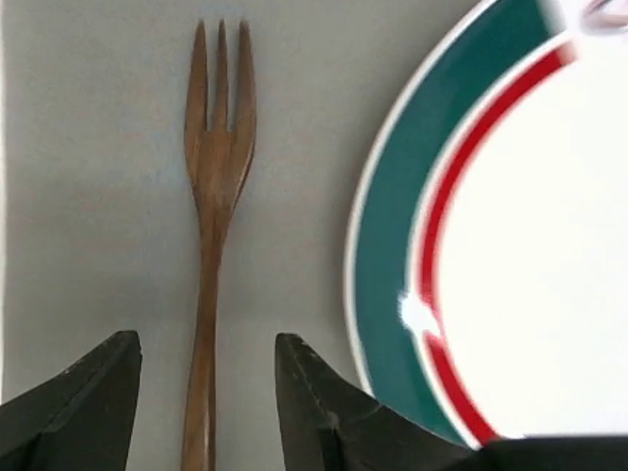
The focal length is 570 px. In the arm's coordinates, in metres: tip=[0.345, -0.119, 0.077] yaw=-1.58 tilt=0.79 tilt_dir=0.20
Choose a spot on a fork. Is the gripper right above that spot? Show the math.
Fork: pixel (212, 257)
Where the gripper would land: (251, 308)
Error right in the picture: about -0.014 m
Error up in the picture: about 0.018 m
Picture right, in the arm's axes = (cos(yaw), sin(yaw)) = (cos(-1.58), sin(-1.58)) = (-0.009, -1.000)
Picture up, in the arm's axes = (-sin(yaw), cos(yaw)) = (1.000, -0.009)
Move = error right * picture right + error up * picture up = -0.014 * (-0.009, -1.000) + 0.018 * (1.000, -0.009) = (0.018, 0.014) m
Target = tip + move = (0.345, -0.119) + (0.018, 0.014) = (0.363, -0.105) m
Distance to move = sqrt(0.018^2 + 0.014^2) = 0.023 m
Lined up (within 0.02 m)? 0.023 >= 0.02, so no
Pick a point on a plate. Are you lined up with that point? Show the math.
Plate: pixel (525, 213)
Where the gripper would land: (251, 308)
Error right in the picture: about 0.087 m
Error up in the picture: about 0.033 m
Picture right, in the arm's axes = (cos(yaw), sin(yaw)) = (cos(-1.58), sin(-1.58)) = (-0.009, -1.000)
Picture up, in the arm's axes = (-sin(yaw), cos(yaw)) = (1.000, -0.009)
Move = error right * picture right + error up * picture up = 0.087 * (-0.009, -1.000) + 0.033 * (1.000, -0.009) = (0.032, -0.087) m
Target = tip + move = (0.345, -0.119) + (0.032, -0.087) = (0.377, -0.206) m
Distance to move = sqrt(0.032^2 + (-0.087)^2) = 0.093 m
Lined up (within 0.02 m)? 0.093 >= 0.02, so no
